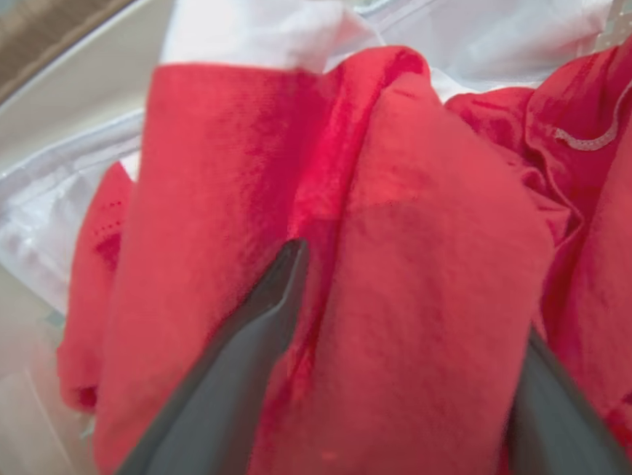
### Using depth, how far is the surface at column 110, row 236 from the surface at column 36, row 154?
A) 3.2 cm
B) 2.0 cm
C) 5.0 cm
A) 3.2 cm

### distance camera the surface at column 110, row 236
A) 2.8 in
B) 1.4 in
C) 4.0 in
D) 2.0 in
C) 4.0 in

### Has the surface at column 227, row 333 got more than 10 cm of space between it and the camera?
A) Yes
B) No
B) No

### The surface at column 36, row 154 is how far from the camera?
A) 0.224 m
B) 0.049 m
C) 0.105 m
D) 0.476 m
C) 0.105 m

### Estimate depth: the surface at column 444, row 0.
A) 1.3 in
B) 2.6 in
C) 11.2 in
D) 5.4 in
D) 5.4 in

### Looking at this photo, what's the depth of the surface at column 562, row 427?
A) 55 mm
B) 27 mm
A) 55 mm

